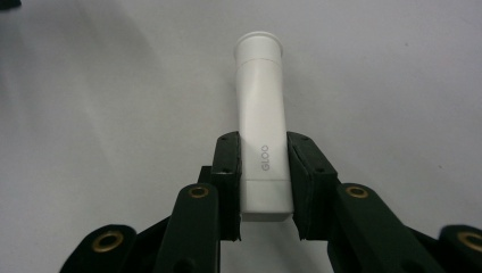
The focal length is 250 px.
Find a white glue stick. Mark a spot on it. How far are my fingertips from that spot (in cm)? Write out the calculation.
Where the fingertips would meet: at (260, 150), depth ≈ 11.2 cm
White glue stick: at (266, 199), depth ≈ 7.6 cm
Forward = object depth - fingertip depth = 7.6 - 11.2 = -3.6 cm
Right of the fingertips ≈ -0.1 cm
Down from the fingertips ≈ 1.3 cm
Distance = sqrt(forward^2 + right^2 + down^2) = sqrt((-3.6)^2 + (-0.1)^2 + 1.3^2) = 3.8 cm
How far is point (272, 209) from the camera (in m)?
0.075
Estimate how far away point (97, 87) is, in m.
0.164
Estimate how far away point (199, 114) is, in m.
0.148
